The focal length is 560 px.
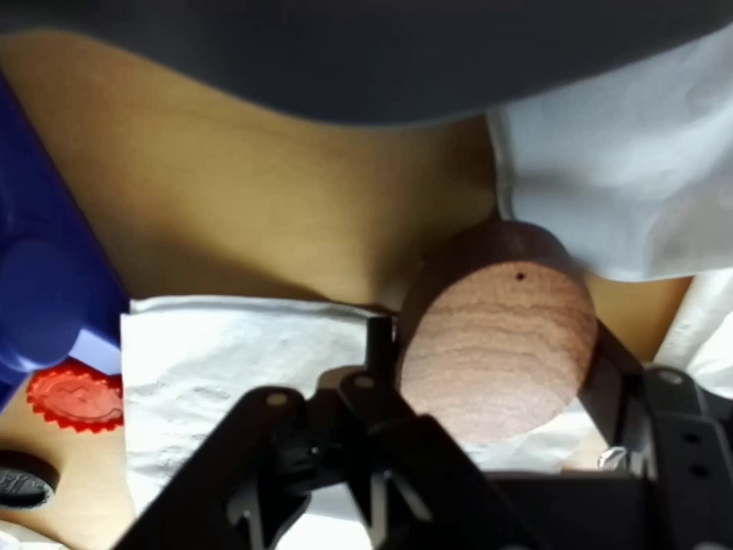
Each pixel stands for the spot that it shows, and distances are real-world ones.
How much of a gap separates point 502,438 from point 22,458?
0.569 ft

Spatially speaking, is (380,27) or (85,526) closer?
(380,27)

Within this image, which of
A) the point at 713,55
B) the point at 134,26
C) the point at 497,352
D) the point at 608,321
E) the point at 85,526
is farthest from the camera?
the point at 85,526

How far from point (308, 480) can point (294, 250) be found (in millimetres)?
62

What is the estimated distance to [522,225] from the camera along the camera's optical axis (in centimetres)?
13.9

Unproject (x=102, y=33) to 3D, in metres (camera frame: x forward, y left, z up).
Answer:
(0.081, 0.038, 0.034)

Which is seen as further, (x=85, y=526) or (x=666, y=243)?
(x=85, y=526)

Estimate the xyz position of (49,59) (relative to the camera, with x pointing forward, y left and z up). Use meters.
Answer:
(0.120, 0.067, 0.045)

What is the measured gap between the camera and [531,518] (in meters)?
0.085

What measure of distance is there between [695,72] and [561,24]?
3.9cm

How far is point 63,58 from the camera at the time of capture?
0.120 metres

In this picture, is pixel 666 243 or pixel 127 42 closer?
pixel 127 42

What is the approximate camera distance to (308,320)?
0.538ft

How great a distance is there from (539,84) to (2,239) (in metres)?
0.113

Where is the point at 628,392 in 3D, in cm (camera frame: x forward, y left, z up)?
(12.7, -6.0, -2.7)

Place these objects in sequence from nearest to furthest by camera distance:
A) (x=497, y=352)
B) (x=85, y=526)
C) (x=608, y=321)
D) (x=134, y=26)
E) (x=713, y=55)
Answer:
(x=134, y=26), (x=713, y=55), (x=497, y=352), (x=608, y=321), (x=85, y=526)

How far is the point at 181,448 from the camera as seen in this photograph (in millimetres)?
199

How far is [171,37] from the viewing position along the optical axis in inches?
3.14

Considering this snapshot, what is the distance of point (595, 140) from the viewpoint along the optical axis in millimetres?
124

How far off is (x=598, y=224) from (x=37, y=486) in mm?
217

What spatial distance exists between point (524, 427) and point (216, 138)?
0.114 m

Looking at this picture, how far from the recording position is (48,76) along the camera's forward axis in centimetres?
12.3

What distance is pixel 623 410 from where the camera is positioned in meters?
0.130
